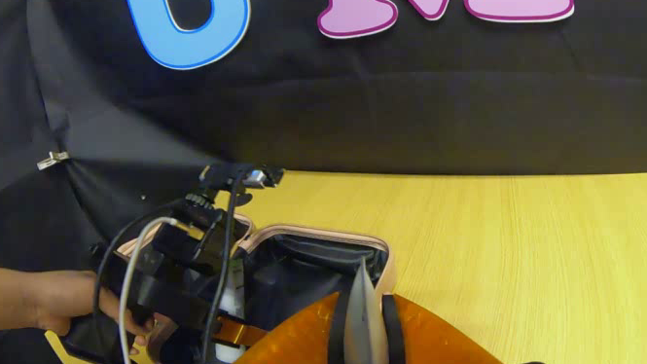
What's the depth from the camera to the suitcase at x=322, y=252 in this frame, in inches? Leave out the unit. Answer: 16.7
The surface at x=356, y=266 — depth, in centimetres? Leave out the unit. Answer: 39.8
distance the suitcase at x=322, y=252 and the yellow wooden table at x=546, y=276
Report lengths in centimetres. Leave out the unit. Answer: 30.7
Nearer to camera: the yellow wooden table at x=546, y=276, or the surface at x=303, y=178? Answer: yellow wooden table at x=546, y=276
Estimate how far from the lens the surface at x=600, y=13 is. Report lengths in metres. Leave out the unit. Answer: 0.224
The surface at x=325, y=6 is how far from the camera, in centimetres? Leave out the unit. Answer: 37.6
